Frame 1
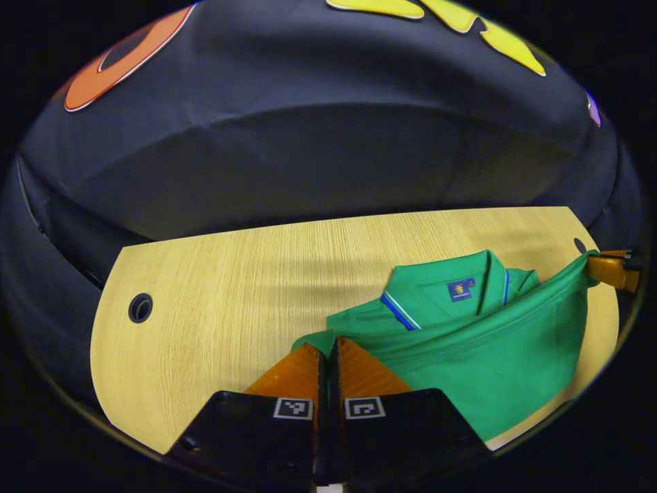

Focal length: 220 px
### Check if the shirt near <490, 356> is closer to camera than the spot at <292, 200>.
yes

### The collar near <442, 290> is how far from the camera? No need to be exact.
22 centimeters

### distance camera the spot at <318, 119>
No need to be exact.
19 centimeters

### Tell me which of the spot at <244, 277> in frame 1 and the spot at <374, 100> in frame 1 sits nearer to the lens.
the spot at <374, 100> in frame 1

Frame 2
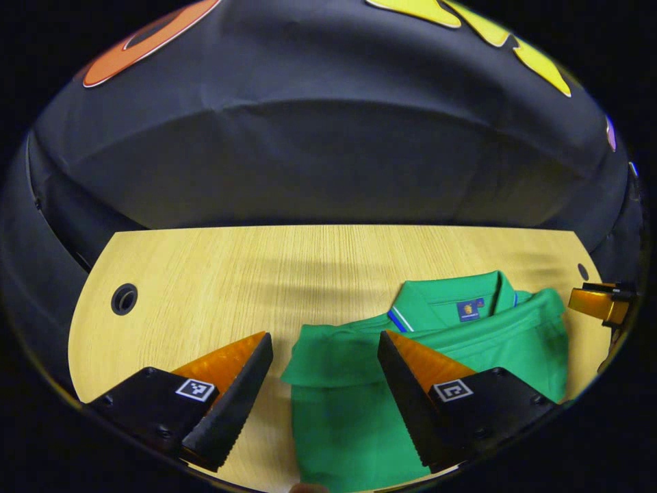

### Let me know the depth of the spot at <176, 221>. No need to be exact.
27 centimeters

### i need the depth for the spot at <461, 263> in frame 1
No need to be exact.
23 centimeters

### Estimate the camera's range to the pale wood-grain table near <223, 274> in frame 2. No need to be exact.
24 centimeters

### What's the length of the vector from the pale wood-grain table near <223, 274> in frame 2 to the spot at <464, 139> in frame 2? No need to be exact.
33 centimeters

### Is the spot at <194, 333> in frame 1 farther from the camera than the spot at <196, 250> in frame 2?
no

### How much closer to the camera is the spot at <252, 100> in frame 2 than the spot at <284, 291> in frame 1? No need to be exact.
8 centimeters

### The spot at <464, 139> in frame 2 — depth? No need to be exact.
18 centimeters

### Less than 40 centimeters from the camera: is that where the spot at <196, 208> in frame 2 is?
yes

